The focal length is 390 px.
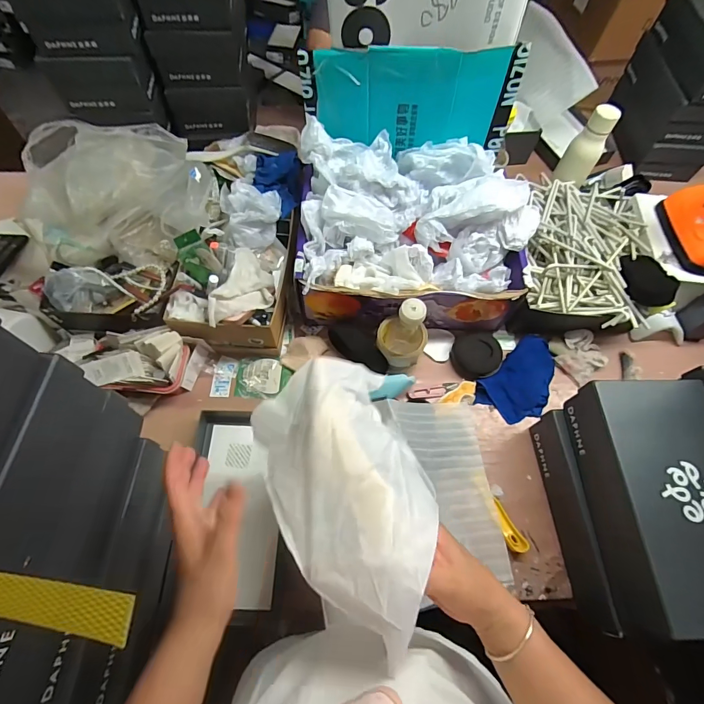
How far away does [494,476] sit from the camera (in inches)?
26.68

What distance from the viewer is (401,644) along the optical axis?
11.70 inches

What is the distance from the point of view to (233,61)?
2.557 ft

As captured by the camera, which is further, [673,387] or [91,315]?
[91,315]

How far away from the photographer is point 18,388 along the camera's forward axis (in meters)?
0.30

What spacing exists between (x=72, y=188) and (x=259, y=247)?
1.105 ft

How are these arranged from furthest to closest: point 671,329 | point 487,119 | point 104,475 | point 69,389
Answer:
point 671,329 → point 487,119 → point 104,475 → point 69,389

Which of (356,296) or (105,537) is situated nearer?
(105,537)

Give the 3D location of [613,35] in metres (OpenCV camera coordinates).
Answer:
(1.154, -1.395, 1.708)

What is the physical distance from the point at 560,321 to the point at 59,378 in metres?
0.77

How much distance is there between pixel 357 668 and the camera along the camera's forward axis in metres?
0.35

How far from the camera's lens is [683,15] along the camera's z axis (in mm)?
818

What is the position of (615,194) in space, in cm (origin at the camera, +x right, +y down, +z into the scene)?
(53.5, -32.0, 78.7)

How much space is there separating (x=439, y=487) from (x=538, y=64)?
1002 millimetres

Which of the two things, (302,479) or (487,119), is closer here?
(302,479)

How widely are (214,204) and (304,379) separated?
0.49m

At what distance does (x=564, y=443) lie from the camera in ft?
1.99

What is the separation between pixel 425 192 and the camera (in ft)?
2.36

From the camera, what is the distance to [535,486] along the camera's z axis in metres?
0.66

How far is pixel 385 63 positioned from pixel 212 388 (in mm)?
614

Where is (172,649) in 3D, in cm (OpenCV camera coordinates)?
(-13.9, 23.1, 30.1)

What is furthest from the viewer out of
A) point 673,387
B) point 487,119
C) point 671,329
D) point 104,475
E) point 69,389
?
point 671,329

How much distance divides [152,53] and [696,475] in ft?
3.66
